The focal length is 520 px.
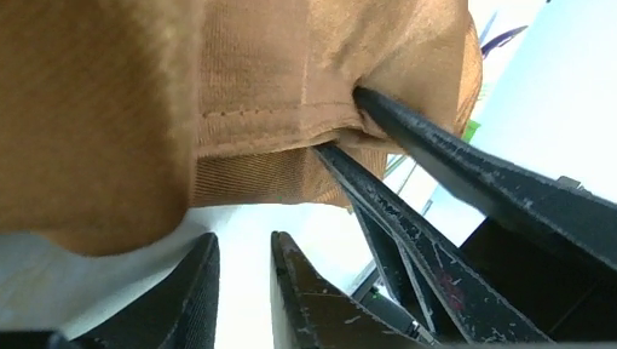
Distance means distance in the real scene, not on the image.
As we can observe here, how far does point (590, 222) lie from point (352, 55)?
0.257ft

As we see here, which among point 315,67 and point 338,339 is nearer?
point 338,339

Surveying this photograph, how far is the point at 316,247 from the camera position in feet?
0.96

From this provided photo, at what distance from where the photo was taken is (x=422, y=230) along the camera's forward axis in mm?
153

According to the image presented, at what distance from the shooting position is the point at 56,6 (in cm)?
6.0

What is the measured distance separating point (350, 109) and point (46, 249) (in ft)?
0.36

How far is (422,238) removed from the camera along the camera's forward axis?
0.15m

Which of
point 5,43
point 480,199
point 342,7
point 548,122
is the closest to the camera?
point 5,43

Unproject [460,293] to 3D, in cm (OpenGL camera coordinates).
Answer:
(4.0, -3.2, -14.7)

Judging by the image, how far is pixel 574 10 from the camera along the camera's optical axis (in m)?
0.72

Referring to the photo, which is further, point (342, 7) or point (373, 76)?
point (373, 76)

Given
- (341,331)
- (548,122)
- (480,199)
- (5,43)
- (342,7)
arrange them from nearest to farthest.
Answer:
(5,43), (341,331), (342,7), (480,199), (548,122)

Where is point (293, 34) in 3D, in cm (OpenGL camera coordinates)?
(-0.4, 3.3, -12.6)

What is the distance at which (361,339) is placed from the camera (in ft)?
0.25

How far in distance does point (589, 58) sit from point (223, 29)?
2.446 ft

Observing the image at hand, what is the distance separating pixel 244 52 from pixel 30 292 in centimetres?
6.4

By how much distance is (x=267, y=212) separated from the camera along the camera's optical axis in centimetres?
18.7

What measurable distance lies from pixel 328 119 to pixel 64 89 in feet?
0.33

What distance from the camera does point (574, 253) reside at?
0.15 metres

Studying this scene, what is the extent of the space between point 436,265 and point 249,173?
0.188 ft

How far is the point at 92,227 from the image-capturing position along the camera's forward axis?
8.7 cm

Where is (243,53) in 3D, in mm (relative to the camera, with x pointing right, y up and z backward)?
(-14, 26, -111)
